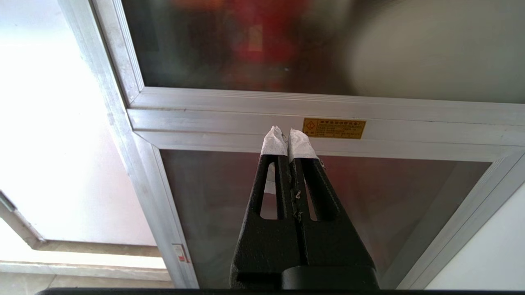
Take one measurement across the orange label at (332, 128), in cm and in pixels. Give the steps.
True size ≈ 9.1 cm
Edge pixels: (302, 127), (364, 130)
Size in the image = √((364 − 302)² + (130 − 127)²) = 62 px
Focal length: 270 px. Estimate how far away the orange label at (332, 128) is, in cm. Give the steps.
Depth = focal length × true size ÷ size in the image = 270 × 9.1 ÷ 62 = 39.6 cm
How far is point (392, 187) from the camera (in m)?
0.478
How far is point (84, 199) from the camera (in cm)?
87.9
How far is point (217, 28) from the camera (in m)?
0.321
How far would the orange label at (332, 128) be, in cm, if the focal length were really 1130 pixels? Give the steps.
Depth = focal length × true size ÷ size in the image = 1130 × 9.1 ÷ 62 = 165.9 cm
